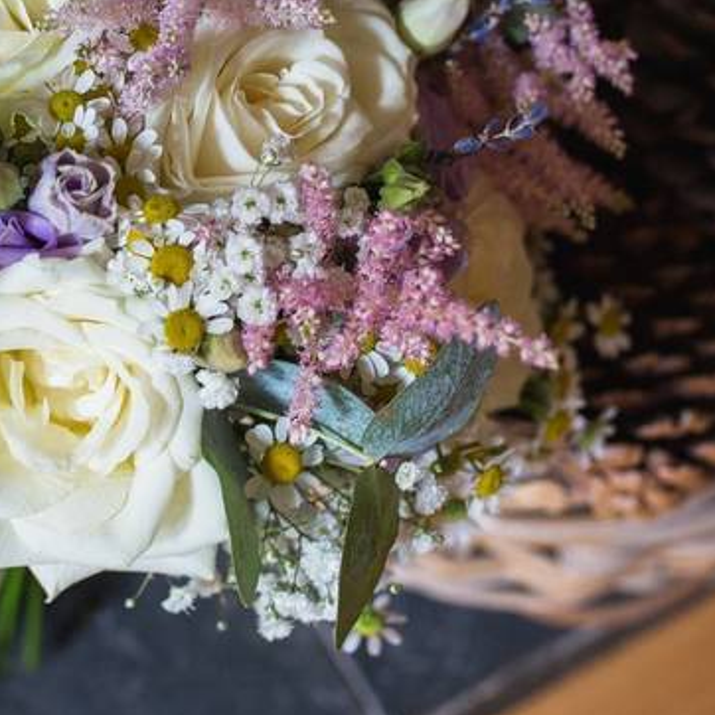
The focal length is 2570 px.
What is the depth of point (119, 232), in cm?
60.0
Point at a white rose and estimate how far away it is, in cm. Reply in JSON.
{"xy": [62, 433], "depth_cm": 60.6}
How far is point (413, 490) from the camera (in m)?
0.64
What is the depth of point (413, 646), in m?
0.90
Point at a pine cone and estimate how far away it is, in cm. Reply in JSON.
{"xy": [662, 362], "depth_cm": 76.6}
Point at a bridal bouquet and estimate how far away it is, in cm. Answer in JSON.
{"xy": [105, 174], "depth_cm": 60.4}
